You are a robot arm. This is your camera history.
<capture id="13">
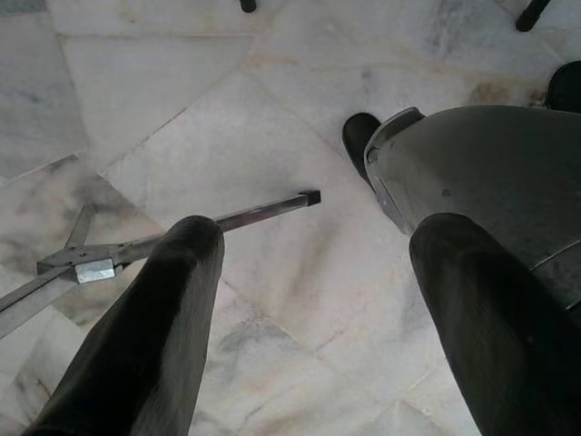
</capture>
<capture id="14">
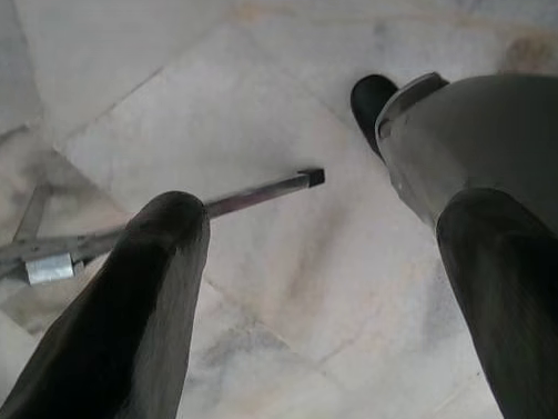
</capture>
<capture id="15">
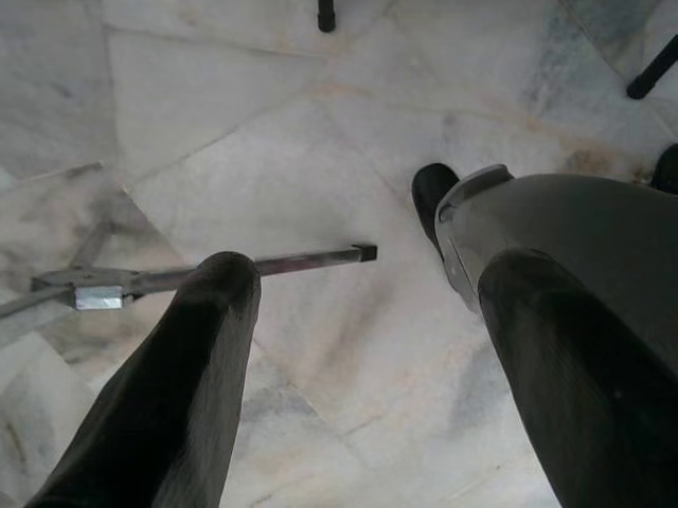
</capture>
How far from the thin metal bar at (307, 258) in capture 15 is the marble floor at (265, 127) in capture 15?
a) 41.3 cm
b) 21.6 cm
b)
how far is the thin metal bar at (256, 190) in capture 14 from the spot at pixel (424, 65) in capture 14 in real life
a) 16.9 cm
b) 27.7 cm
b)
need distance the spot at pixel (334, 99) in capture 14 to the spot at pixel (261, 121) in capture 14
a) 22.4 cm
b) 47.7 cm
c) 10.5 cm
c)
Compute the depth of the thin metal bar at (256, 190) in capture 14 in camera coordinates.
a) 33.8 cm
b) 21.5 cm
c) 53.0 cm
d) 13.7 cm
c)
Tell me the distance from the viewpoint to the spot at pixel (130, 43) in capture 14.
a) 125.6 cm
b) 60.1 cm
b)
